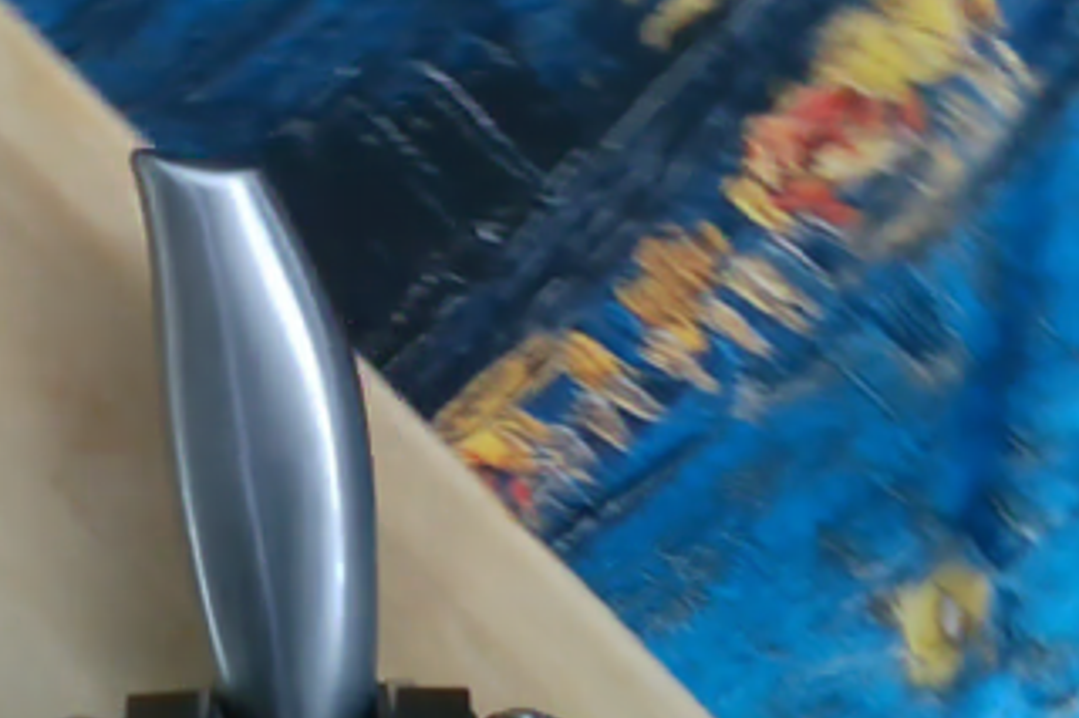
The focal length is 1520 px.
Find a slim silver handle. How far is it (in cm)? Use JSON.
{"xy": [268, 429], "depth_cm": 16.5}
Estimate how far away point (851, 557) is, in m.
0.29
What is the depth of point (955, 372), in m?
0.29
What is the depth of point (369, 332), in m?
0.30
